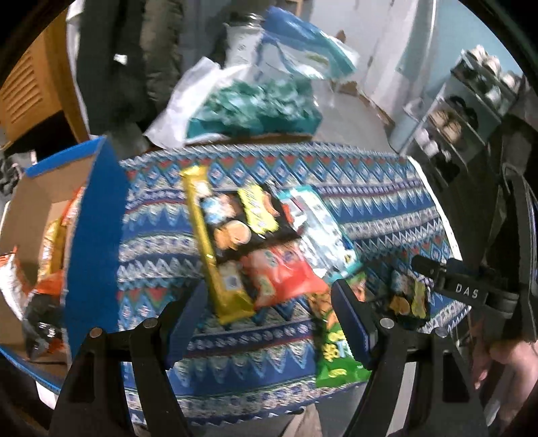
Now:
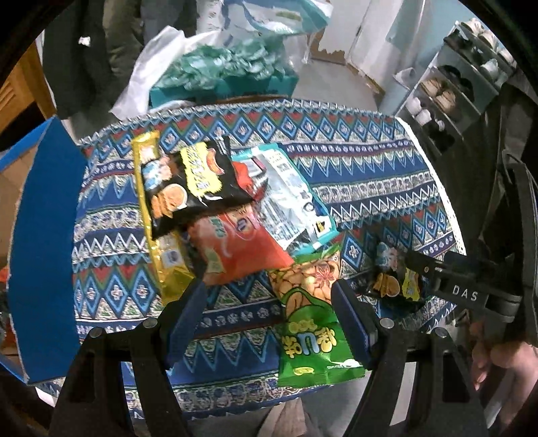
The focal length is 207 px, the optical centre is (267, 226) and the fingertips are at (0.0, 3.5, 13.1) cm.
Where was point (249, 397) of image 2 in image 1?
[291, 398]
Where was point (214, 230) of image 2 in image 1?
[267, 260]
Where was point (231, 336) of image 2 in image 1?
[277, 348]
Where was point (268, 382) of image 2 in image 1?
[307, 384]
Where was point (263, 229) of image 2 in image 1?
[305, 260]
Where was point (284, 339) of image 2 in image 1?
[323, 346]
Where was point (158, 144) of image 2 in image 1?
[207, 178]
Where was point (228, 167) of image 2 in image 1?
[280, 209]
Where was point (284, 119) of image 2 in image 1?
[316, 163]
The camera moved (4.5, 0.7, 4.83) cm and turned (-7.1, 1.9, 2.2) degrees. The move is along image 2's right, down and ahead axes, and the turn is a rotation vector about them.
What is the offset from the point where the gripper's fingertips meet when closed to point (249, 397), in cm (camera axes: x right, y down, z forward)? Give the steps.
Match in image 1: (291, 398)
Lens distortion: too large to triangulate
Depth by eye: about 14.5 cm
Right of the camera: about -1.8 cm
Down from the camera: about 16.2 cm
From the fingertips = (right, down, depth) - fingertips = (-1.8, 16.2, 14.5) - (0.0, 3.5, 13.1) = (-1.8, 12.7, 1.4) cm
Is that point where the fingertips would close? no
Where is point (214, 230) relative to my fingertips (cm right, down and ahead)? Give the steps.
Match in image 1: (267, 260)
Lens distortion: small
Without the rotation = (267, 260) rotated by (7.1, -1.9, -2.2) degrees = (261, 234)
Shift in x = 261 - 214 = 47 px
Pixels from centre = 261 - 267 = -6 px
Depth = (focal length * move right - pixels from centre * move ahead) / shift = (207 * 4.5 - (-6) * 4.83) / 47 = (931.5 - (-28.98)) / 47 = 960.48 / 47 = 20.4 cm
Right of the camera: about -5.4 cm
Down from the camera: about 0.4 cm
From the fingertips = (right, down, depth) - fingertips = (-5.4, 0.4, 20.4) - (0.0, 3.5, 13.1) = (-5.4, -3.1, 7.3) cm
Is that point where the fingertips would close? no
